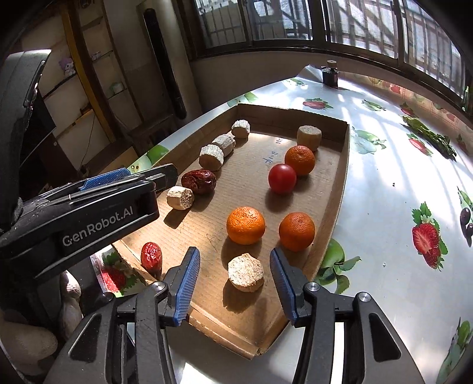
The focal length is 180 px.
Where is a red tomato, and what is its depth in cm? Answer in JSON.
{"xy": [281, 177], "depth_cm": 17.4}
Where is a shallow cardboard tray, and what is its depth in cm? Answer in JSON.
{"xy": [245, 323], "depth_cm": 11.8}
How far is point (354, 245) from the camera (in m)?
0.139
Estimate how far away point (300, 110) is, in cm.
24.5
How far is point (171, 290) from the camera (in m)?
0.072
